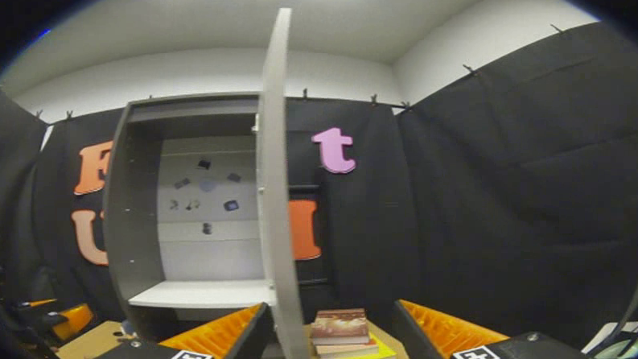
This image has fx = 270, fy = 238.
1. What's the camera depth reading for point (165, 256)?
0.803m
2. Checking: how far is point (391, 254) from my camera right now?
1.191m
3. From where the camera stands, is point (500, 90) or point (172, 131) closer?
point (172, 131)
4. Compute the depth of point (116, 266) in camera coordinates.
0.484m
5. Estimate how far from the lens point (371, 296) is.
1.110m
